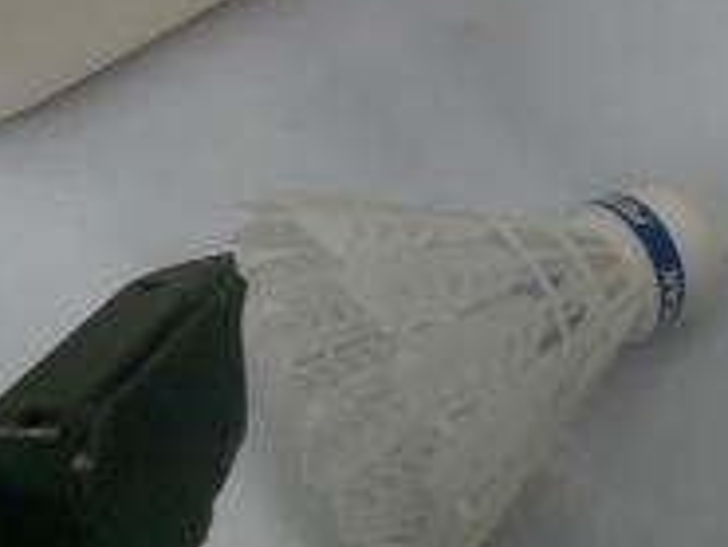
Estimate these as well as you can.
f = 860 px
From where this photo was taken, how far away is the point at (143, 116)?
Approximately 18.3 cm.

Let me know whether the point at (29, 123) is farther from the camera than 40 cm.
No.

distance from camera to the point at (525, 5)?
Approximately 18.6 cm.

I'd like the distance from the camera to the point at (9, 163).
Approximately 18.2 cm.

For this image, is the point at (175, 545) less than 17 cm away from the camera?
Yes.

